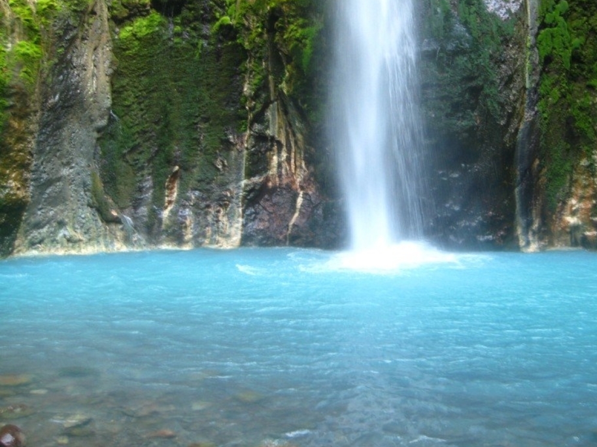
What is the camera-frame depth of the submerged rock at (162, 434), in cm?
353.1
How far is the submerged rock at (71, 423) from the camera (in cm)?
365.4
